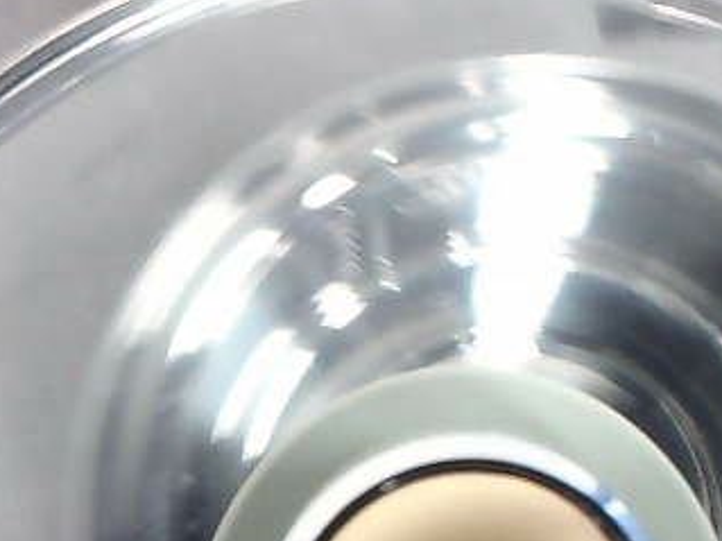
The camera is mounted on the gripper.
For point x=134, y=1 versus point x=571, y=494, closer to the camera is point x=571, y=494.
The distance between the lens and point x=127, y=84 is 0.192 metres.
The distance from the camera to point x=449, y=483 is 0.109 metres.
